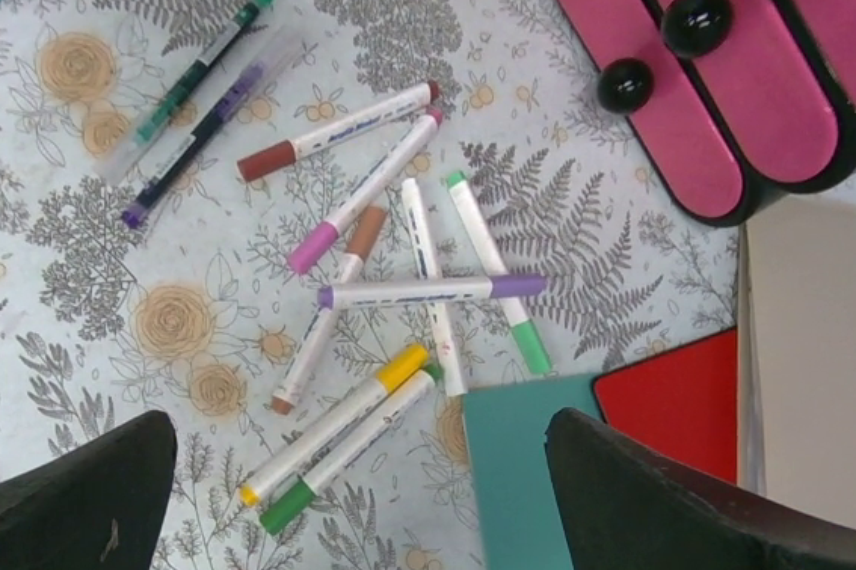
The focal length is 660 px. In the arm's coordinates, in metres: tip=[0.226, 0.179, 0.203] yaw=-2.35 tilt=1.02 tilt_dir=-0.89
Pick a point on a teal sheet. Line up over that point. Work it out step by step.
Teal sheet: pixel (524, 548)
Where the gripper would land: (304, 429)
Gap right in the image ≈ 0.120 m
Gap up in the image ≈ -0.064 m
Image right, in the arm's axes = (cos(yaw), sin(yaw)) = (cos(-2.35), sin(-2.35)) = (-0.703, -0.711)
Image up, in the arm's axes = (-sin(yaw), cos(yaw)) = (0.711, -0.703)
Move = gap right · image right + gap up · image up = 0.120 · (-0.703, -0.711) + (-0.064) · (0.711, -0.703) = (-0.130, -0.040) m
New position = tip + move = (0.226, 0.179) + (-0.130, -0.040) = (0.096, 0.139) m
Length of the move = √((-0.130)² + (-0.040)²) = 0.136 m
Lined up before moving (within 0.02 m)? 0.136 ≥ 0.02, so no
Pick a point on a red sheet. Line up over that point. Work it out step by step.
Red sheet: pixel (671, 404)
Where the gripper would land: (304, 429)
Gap right in the image ≈ 0.209 m
Gap up in the image ≈ 0.012 m
Image right, in the arm's axes = (cos(yaw), sin(yaw)) = (cos(-2.35), sin(-2.35)) = (-0.703, -0.711)
Image up, in the arm's axes = (-sin(yaw), cos(yaw)) = (0.711, -0.703)
Move = gap right · image right + gap up · image up = 0.209 · (-0.703, -0.711) + 0.012 · (0.711, -0.703) = (-0.138, -0.157) m
New position = tip + move = (0.226, 0.179) + (-0.138, -0.157) = (0.088, 0.022) m
Length of the move = √((-0.138)² + (-0.157)²) = 0.209 m
Lined up before moving (within 0.02 m)? 0.209 ≥ 0.02, so no
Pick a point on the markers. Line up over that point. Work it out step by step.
Markers: pixel (384, 297)
Where the gripper would land: (304, 429)
Gap right in the image ≈ 0.040 m
Gap up in the image ≈ 0.068 m
Image right, in the arm's axes = (cos(yaw), sin(yaw)) = (cos(-2.35), sin(-2.35)) = (-0.703, -0.711)
Image up, in the arm's axes = (-sin(yaw), cos(yaw)) = (0.711, -0.703)
Move = gap right · image right + gap up · image up = 0.040 · (-0.703, -0.711) + 0.068 · (0.711, -0.703) = (0.020, -0.076) m
New position = tip + move = (0.226, 0.179) + (0.020, -0.076) = (0.246, 0.103) m
Length of the move = √(0.020² + (-0.076)²) = 0.079 m
Lined up before moving (within 0.02 m)? 0.079 ≥ 0.02, so no
